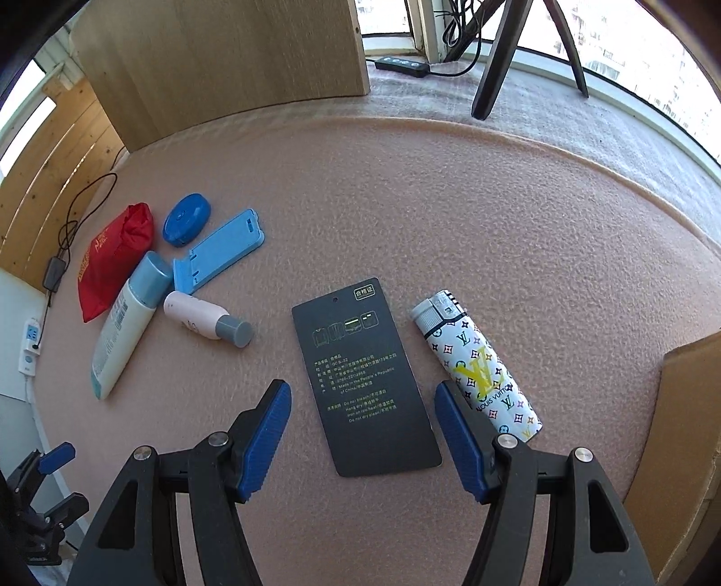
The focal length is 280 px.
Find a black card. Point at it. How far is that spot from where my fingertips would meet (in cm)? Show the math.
Where the fingertips would meet: at (364, 389), depth ≈ 12.9 cm
Black card: at (374, 418), depth ≈ 12.4 cm
Forward = object depth - fingertip depth = 12.4 - 12.9 = -0.5 cm
Right of the fingertips ≈ 0.5 cm
Down from the fingertips ≈ 1.3 cm
Distance = √(forward² + right² + down²) = √((-0.5)² + 0.5² + 1.3²) = 1.5 cm
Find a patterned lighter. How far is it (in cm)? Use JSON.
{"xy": [456, 341], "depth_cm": 11.7}
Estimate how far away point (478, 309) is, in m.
0.130
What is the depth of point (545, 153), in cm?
14.9
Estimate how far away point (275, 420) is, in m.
0.097
